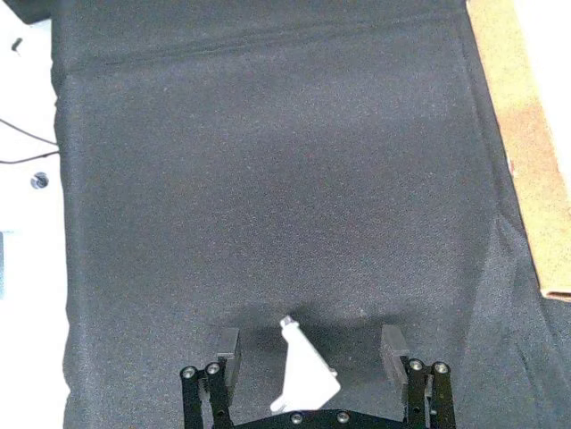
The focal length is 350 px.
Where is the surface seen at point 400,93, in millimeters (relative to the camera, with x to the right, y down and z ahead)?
(75, -79, 226)

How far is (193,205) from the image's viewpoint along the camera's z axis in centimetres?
21.5

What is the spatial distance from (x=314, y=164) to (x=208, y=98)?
0.080 m

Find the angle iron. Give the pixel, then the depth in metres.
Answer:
[303, 376], 0.197 metres

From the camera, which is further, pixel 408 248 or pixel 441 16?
pixel 441 16

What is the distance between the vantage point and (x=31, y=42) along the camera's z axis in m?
0.693

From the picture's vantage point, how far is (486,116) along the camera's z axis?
0.224 metres

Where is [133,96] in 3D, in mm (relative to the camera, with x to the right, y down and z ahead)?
(-98, -77, 226)

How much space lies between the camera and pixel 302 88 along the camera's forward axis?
0.227 m

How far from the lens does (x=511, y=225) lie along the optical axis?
0.699ft

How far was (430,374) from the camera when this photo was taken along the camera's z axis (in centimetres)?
13.1

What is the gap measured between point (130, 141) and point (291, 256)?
124 millimetres

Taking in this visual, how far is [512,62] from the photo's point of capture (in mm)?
201

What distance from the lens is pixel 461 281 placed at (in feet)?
0.682

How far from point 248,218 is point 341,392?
0.373 ft

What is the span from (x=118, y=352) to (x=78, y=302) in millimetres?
39

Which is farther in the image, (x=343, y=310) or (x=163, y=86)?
(x=163, y=86)
